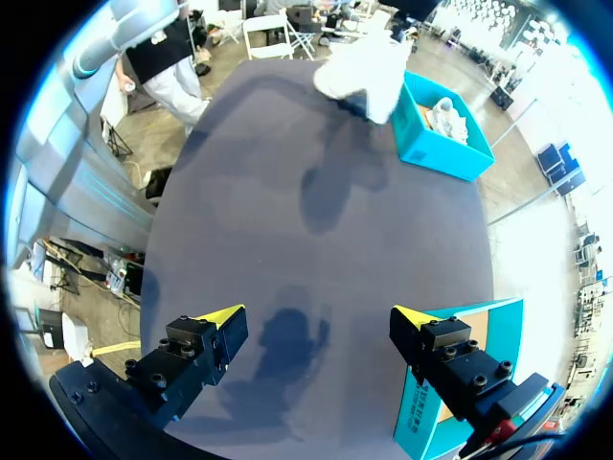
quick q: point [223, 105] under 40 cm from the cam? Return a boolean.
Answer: False
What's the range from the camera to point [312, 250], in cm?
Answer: 41.6 cm.
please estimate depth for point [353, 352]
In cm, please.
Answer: 36.2 cm.
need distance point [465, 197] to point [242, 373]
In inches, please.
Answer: 30.4 in.
